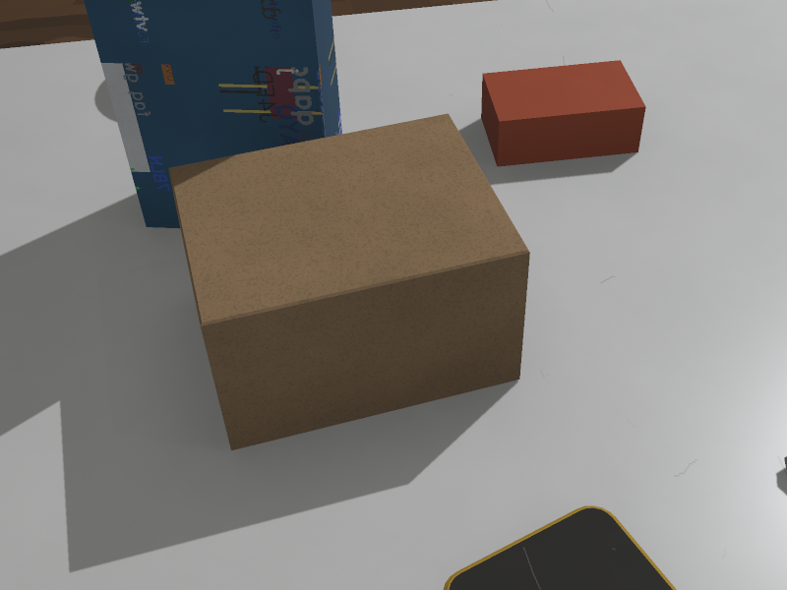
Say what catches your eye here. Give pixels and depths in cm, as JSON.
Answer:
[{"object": "block", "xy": [561, 113], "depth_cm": 48.1}]

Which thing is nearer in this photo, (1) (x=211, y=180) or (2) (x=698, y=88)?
(1) (x=211, y=180)

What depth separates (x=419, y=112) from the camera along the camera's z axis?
1.754 feet

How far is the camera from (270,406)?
36.4 centimetres

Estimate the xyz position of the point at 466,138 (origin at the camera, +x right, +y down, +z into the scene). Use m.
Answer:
(0.038, -0.082, 0.516)

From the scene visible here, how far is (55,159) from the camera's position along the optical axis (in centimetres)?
51.5

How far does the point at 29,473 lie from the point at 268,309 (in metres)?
0.121

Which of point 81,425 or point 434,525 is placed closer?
point 434,525

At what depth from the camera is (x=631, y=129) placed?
491 millimetres

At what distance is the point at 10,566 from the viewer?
1.126 ft

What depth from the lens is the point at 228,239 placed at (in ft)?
1.173

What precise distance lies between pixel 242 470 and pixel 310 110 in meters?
0.152

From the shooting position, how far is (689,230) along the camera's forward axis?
1.500 feet

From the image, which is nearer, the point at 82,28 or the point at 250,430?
the point at 250,430

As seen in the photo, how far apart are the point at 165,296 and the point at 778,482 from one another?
26.3 cm

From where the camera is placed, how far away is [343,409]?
377 millimetres

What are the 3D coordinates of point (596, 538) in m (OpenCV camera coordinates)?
(0.069, 0.082, 0.334)

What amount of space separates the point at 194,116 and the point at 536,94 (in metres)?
0.174
